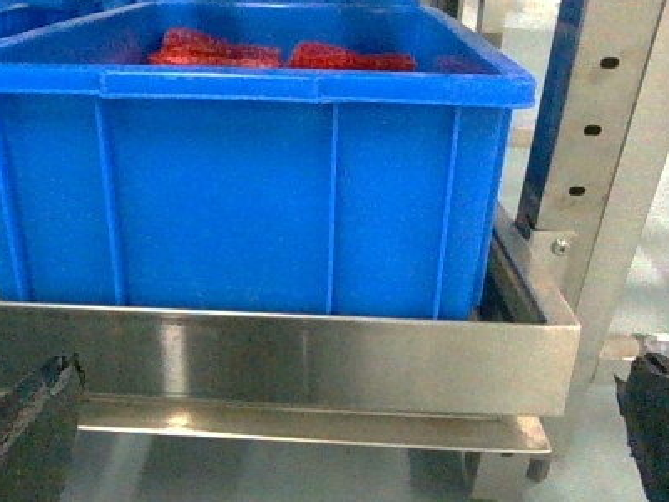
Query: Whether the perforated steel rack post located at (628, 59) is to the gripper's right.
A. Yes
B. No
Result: A.
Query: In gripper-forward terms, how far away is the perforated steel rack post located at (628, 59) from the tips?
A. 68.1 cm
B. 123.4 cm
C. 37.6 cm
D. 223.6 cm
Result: C.
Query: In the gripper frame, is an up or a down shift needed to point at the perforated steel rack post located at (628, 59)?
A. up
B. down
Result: B.
